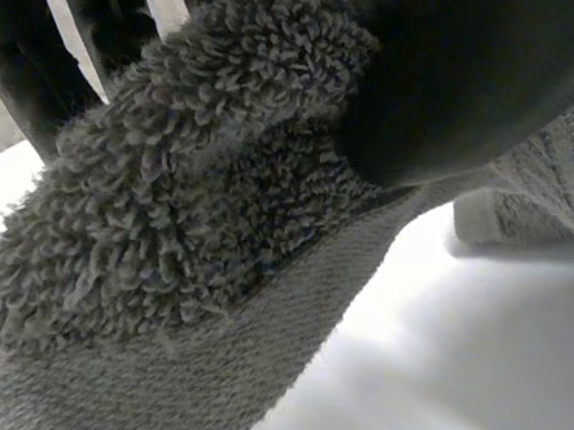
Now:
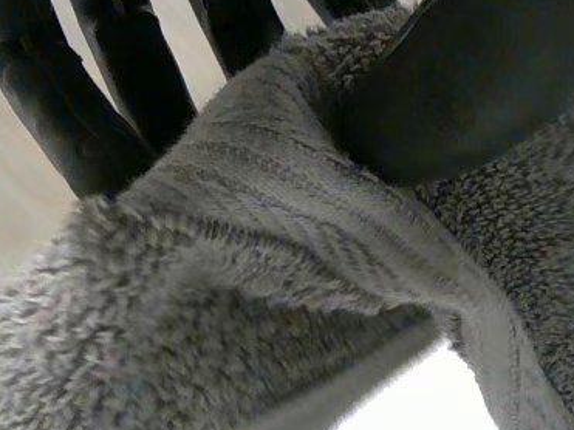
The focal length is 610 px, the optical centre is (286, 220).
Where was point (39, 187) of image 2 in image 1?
out of view
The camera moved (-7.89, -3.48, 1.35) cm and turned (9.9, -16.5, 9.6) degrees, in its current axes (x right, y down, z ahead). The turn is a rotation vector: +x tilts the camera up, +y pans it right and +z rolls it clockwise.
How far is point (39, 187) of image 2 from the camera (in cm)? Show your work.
Same point in image 1: out of view, so can't triangulate
Depth ~ 64.8 cm
